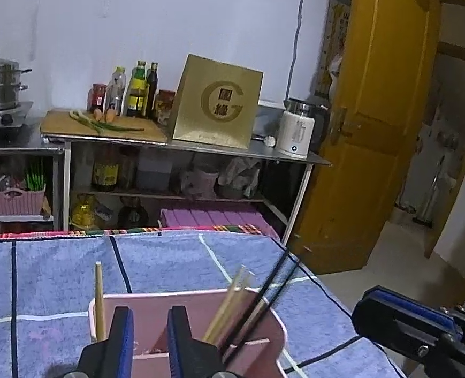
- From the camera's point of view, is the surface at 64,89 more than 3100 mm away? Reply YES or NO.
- NO
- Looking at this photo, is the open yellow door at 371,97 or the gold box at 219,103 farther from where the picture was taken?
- That's the open yellow door.
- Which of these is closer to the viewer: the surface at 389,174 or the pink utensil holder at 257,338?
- The pink utensil holder at 257,338, I think.
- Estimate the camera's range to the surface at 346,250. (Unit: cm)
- Maybe 197.2 cm.
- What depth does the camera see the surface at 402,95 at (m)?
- It's roughly 1.652 m from the lens.
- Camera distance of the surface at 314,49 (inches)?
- I'd estimate 68.4 in.
